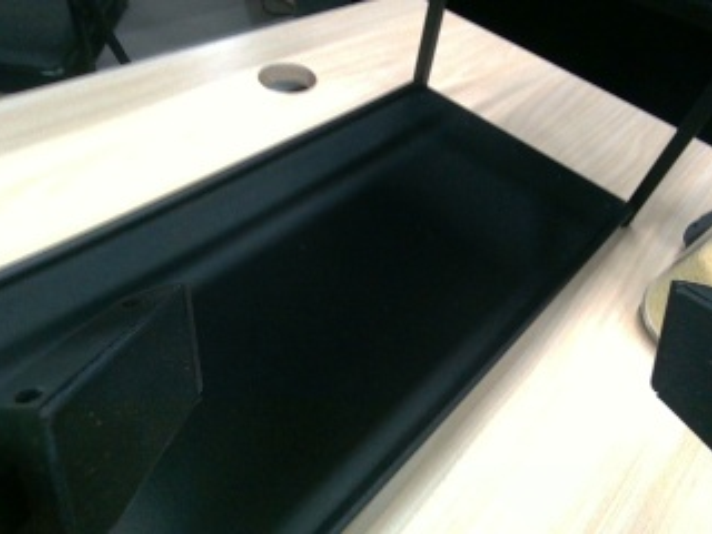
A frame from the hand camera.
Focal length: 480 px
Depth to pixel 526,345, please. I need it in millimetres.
263 mm
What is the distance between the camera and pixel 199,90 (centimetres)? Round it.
37 cm
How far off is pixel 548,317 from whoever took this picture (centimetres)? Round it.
28 cm
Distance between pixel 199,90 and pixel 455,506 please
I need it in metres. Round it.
0.33 m
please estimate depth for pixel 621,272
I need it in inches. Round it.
12 in
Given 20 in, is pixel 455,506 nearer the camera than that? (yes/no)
yes
